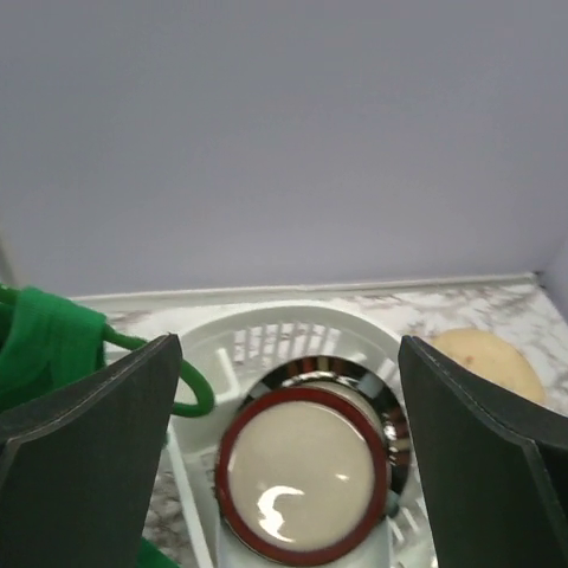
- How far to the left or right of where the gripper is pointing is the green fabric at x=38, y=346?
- 14.2cm to the left
